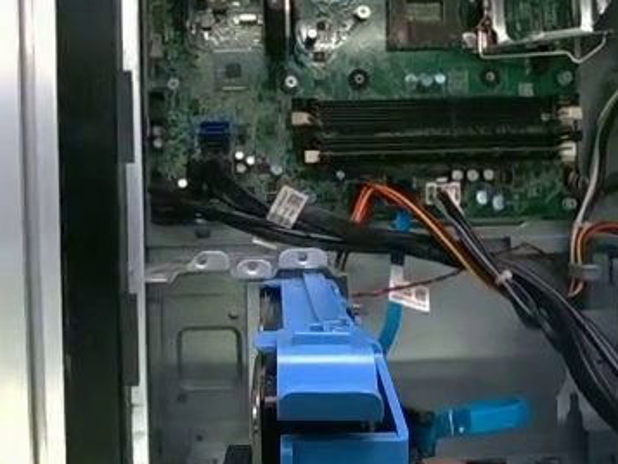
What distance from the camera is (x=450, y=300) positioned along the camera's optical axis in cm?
41.9

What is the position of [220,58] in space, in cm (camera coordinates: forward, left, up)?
(39.0, 5.1, 10.0)

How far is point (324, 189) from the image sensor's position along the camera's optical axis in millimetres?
393

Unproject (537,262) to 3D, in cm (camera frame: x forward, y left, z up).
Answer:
(41.0, -13.3, -1.8)

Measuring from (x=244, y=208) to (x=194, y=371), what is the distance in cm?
12.2

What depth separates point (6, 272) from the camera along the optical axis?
1.321 ft

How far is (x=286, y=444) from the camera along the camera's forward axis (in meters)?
0.111

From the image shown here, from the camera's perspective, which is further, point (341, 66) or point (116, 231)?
point (341, 66)

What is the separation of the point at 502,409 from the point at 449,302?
18.1cm

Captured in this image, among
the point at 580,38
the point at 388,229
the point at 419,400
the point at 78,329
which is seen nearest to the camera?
the point at 78,329

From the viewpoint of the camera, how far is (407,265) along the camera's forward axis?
1.375 ft

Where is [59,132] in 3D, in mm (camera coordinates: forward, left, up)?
(227, 84, 34)

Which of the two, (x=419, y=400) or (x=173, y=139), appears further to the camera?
(x=419, y=400)

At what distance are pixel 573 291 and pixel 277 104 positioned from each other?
194mm

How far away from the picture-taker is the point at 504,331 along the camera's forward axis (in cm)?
42.1

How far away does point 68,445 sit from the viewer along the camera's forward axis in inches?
8.99

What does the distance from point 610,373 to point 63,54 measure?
0.858 feet

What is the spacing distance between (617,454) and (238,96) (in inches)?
11.27

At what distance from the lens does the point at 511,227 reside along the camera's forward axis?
0.411 meters

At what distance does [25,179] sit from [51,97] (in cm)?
5.1

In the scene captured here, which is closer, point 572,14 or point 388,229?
point 388,229

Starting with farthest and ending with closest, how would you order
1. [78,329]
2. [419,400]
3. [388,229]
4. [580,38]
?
[419,400]
[580,38]
[388,229]
[78,329]

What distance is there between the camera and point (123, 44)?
235mm
